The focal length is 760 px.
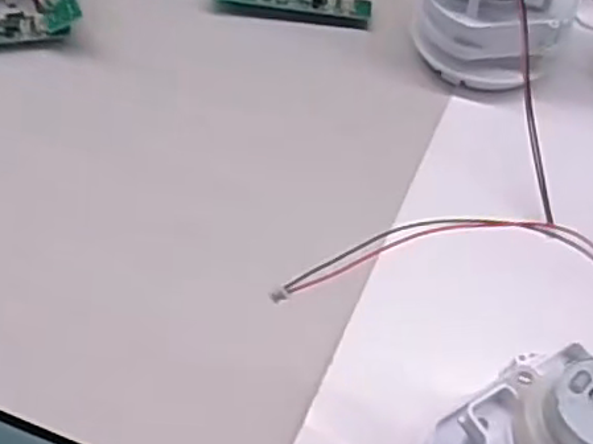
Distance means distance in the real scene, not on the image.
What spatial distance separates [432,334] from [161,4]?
0.733 feet

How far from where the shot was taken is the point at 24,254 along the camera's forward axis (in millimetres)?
307

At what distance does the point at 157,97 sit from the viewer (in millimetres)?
364

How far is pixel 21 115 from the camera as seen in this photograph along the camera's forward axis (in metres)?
0.345

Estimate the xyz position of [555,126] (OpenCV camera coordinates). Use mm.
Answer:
(118, -44, 345)

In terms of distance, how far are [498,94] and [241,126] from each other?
0.121 metres

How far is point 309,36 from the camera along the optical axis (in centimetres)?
38.5

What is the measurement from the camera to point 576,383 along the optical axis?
180 mm

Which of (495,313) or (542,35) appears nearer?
(495,313)

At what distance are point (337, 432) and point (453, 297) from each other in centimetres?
6.8

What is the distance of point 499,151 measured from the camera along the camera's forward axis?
1.094 feet

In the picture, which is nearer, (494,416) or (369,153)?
(494,416)

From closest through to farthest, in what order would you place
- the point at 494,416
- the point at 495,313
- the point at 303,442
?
the point at 494,416 < the point at 303,442 < the point at 495,313

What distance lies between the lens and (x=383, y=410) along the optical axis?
0.261m

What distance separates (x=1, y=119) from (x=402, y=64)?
18.9 centimetres

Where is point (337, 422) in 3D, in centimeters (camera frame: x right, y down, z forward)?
(1.4, 6.7, 25.7)

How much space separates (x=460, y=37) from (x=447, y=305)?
0.413 feet

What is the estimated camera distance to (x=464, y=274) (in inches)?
11.30

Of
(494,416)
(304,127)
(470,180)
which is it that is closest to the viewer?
(494,416)

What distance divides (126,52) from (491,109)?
0.178 meters

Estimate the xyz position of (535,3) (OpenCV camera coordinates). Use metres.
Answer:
(0.106, -0.096, 0.334)

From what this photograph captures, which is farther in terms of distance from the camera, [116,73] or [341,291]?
[116,73]

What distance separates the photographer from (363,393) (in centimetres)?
26.4
